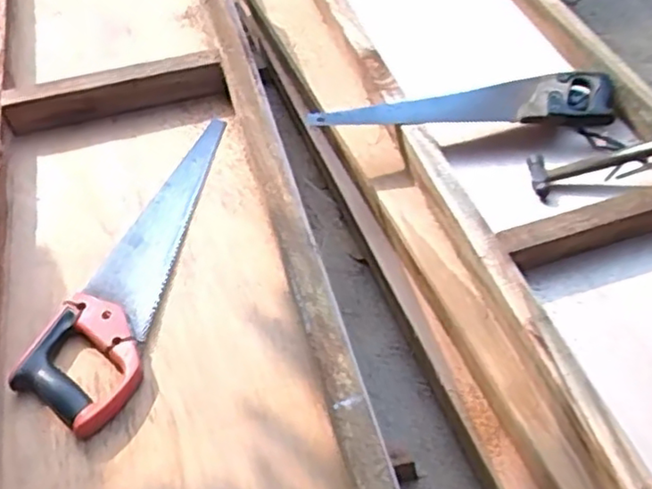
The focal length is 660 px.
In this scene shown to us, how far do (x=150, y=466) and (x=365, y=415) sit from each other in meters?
0.222

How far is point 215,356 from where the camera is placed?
0.731m

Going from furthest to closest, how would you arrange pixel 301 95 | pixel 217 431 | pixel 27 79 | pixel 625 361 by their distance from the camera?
pixel 301 95 > pixel 27 79 > pixel 625 361 > pixel 217 431

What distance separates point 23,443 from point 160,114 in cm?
52.2

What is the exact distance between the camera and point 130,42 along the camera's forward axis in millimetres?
1150

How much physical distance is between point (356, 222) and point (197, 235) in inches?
15.33

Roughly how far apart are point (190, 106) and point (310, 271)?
1.329 feet

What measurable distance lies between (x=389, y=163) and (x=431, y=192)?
0.495ft

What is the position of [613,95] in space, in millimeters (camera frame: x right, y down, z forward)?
(455, -235, 1067)

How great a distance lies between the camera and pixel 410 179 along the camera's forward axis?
1072mm

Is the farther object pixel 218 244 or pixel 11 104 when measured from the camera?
pixel 11 104

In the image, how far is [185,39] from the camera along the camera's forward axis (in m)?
1.164

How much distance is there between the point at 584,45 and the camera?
45.22 inches

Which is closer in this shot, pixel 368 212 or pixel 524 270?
pixel 524 270

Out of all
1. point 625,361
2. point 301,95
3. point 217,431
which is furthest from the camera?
point 301,95

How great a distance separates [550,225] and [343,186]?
0.409 meters

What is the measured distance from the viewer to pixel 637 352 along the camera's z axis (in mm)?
833

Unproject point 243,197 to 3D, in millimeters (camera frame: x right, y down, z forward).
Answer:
(-111, -63, 894)

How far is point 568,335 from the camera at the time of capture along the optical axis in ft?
2.852

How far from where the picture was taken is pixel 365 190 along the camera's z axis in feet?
3.691

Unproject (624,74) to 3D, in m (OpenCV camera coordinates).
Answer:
(0.477, -0.271, 1.077)

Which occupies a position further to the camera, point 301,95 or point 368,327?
point 301,95

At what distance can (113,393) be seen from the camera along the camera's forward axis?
70.0 cm
